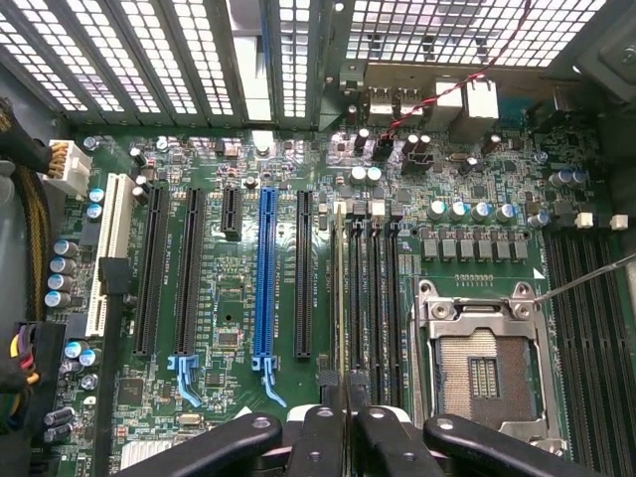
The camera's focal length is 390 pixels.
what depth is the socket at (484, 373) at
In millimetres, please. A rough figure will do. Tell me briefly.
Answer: The camera is 204 millimeters from the socket at (484, 373).
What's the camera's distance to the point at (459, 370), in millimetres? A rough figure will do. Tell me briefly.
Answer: Approximately 204 millimeters.
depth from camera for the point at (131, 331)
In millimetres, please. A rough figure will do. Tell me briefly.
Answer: It's roughly 203 millimeters from the lens.
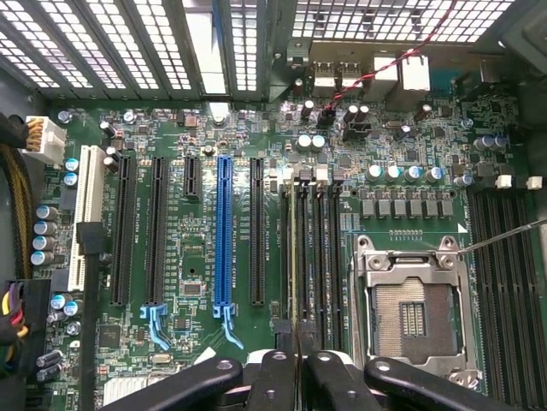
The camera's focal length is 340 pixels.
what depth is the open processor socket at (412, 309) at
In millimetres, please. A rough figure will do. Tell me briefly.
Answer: The camera is 205 millimeters from the open processor socket at (412, 309).
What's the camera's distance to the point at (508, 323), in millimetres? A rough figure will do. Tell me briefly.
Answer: Approximately 207 millimeters.
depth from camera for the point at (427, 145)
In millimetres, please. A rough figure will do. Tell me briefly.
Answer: It's roughly 228 millimeters from the lens.
